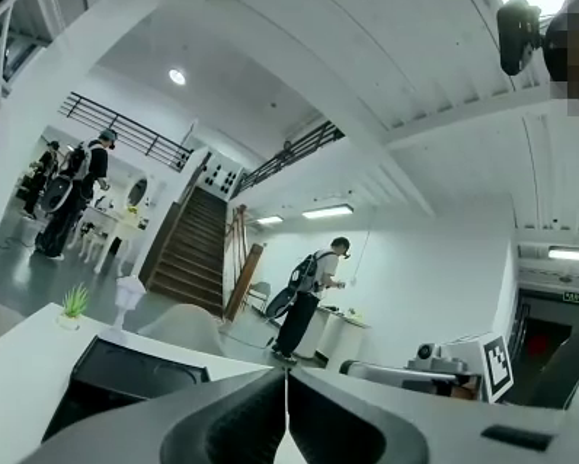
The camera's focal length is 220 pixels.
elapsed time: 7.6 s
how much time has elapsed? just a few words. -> 7.6 seconds
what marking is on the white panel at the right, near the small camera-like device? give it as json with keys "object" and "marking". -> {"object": "white panel", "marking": "black and white square marker pattern"}
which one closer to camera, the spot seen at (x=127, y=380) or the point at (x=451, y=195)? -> spot seen at (x=127, y=380)
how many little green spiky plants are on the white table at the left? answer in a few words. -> just one
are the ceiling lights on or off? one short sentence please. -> the ceiling lights are on.
